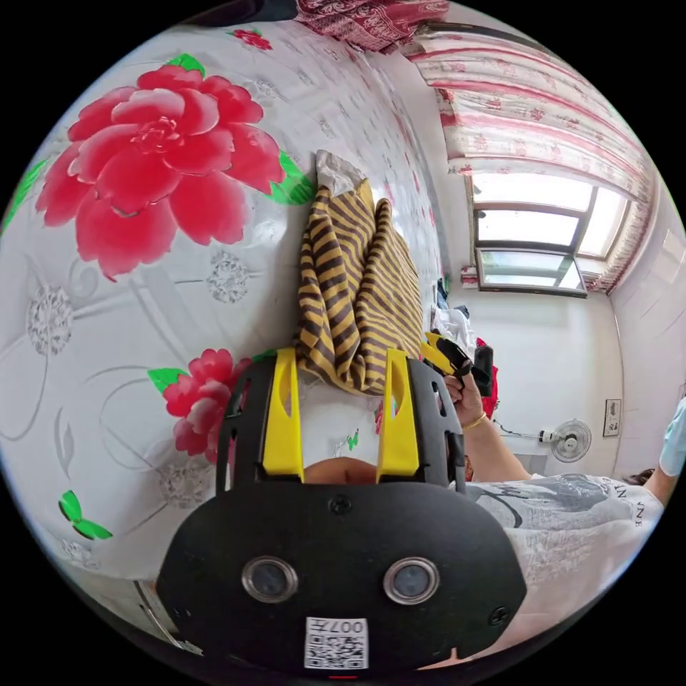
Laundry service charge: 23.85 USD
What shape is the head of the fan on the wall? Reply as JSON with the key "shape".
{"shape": "round"}
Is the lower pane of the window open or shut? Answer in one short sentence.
The lower pane of the window is open.
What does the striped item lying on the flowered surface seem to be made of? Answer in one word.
Fabric
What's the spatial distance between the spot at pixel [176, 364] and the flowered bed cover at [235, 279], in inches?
around 2.5 in
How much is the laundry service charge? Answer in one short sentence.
The laundry service charge is 23.85 USD.
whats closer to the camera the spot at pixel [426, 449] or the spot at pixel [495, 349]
the spot at pixel [426, 449]
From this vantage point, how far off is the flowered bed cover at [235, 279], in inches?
around 4.4 in
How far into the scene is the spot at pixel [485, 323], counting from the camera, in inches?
around 74.9 in
